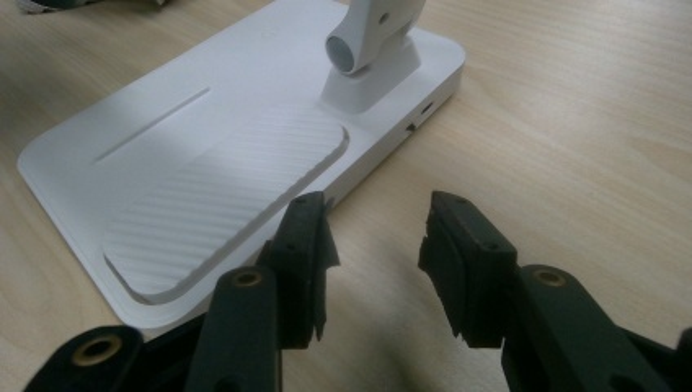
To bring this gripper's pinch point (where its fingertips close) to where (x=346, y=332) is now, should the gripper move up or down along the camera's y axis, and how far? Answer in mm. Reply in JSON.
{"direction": "down", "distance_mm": 36}

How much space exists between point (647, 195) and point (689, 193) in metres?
0.015

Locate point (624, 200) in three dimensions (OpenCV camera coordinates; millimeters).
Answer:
(105, 1, 132)

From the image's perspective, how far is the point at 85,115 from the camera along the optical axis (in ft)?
0.517

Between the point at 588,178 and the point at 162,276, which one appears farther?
the point at 588,178

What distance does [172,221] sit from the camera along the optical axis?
11.4 centimetres

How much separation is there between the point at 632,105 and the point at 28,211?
10.54 inches

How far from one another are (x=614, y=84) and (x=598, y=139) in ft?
0.136

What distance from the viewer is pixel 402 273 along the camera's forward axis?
12.1 centimetres

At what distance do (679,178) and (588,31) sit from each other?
0.102 meters

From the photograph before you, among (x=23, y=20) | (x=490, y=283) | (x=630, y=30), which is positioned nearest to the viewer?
(x=490, y=283)

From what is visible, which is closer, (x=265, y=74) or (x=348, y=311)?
(x=348, y=311)

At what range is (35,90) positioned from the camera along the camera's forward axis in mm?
195

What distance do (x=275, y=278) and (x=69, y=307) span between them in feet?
0.331

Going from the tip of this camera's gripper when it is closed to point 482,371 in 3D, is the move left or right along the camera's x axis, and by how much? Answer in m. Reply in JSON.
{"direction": "right", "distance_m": 0.031}

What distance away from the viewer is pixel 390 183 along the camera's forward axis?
143 mm

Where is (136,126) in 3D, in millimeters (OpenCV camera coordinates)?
(-89, -30, 150)

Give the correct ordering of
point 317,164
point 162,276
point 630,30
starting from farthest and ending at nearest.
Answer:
point 630,30 > point 317,164 > point 162,276

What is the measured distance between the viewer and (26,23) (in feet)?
0.783

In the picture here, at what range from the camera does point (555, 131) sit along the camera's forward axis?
154 mm

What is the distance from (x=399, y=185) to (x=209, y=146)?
0.251ft

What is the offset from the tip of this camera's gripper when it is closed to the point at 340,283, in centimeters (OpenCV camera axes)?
(-1.1, 2.3, 0.8)

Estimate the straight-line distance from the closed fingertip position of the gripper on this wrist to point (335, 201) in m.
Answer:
0.023

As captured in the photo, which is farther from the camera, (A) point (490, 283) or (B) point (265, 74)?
(B) point (265, 74)

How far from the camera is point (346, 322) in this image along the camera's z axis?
0.372 feet

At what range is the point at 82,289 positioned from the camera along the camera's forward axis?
0.410 feet

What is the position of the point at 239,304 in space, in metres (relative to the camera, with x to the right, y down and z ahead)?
(-0.018, 0.018, 0.060)
